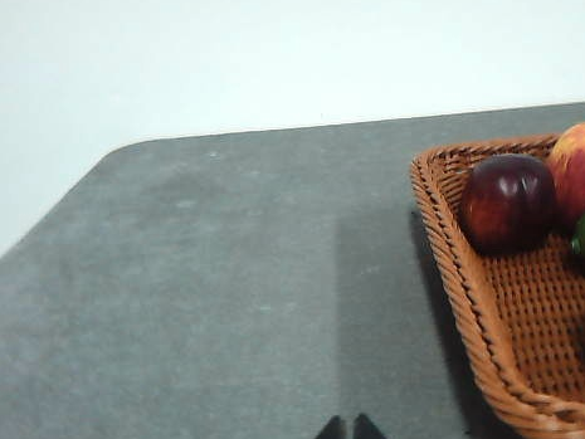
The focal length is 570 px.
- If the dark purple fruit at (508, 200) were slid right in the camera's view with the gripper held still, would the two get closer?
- No
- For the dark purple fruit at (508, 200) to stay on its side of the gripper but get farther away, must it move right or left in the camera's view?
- Right
